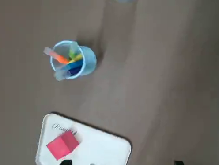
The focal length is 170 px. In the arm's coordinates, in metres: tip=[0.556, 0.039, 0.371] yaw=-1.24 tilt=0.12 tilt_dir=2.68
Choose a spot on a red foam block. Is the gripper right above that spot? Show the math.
Red foam block: at (63, 145)
Going straight down, the gripper lands at: (143, 98)
Error right in the picture ≈ -0.239 m
Error up in the picture ≈ -0.136 m
Picture right, in the arm's axes = (cos(yaw), sin(yaw)) = (cos(-1.24), sin(-1.24)) = (0.325, -0.946)
Picture up, in the arm's axes = (-sin(yaw), cos(yaw)) = (0.946, 0.325)
Move = error right × picture right + error up × picture up = -0.239 × (0.325, -0.946) + (-0.136) × (0.946, 0.325) = (-0.206, 0.182) m
Target = tip + move = (0.556, 0.039) + (-0.206, 0.182) = (0.350, 0.221) m
Distance to move = √((-0.206)² + 0.182²) = 0.275 m
Lined up (within 0.02 m)? 0.275 ≥ 0.02, so no
